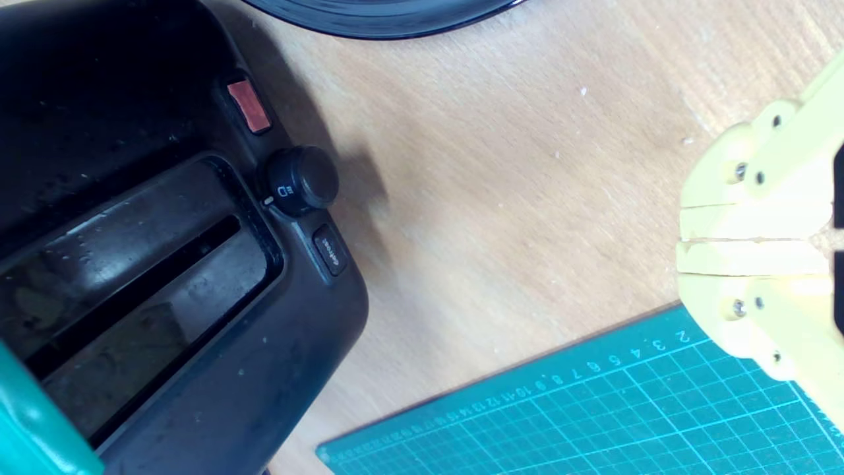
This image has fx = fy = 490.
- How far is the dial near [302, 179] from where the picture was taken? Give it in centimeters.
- 24.7 centimeters or so.
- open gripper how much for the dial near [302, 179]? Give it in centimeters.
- It measures about 3.6 centimeters.
